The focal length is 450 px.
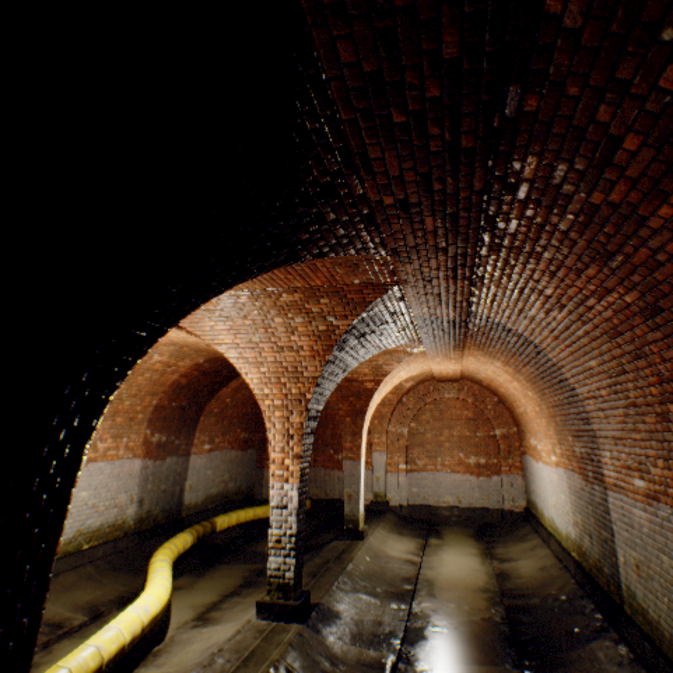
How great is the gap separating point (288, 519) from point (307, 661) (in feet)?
5.62

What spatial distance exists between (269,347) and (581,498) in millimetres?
6251

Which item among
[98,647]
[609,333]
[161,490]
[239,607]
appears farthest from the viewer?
[161,490]

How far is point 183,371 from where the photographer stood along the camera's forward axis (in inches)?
450

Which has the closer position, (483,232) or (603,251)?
(603,251)

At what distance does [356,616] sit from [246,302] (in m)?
5.36

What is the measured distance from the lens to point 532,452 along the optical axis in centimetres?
1304

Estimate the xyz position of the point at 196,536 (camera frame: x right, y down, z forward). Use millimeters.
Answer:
(-3345, 4722, 11399)

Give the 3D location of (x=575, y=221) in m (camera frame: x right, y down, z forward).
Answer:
(1.80, -0.87, 3.25)

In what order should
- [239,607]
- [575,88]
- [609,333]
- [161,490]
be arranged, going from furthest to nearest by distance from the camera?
1. [161,490]
2. [239,607]
3. [609,333]
4. [575,88]

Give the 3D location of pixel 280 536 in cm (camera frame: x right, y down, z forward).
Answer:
(-83, 296, 712)

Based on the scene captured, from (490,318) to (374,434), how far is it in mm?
10238

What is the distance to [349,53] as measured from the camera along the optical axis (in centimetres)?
190

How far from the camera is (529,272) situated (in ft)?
14.9

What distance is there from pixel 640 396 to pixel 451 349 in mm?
4766

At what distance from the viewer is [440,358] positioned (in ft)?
35.9

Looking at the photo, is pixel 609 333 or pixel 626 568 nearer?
pixel 609 333

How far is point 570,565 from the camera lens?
30.2 ft

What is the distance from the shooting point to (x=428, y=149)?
259cm

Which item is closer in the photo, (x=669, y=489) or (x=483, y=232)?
(x=483, y=232)

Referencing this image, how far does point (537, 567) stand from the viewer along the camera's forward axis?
399 inches

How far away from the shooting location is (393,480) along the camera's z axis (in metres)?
16.2

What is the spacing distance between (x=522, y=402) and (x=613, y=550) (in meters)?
5.37
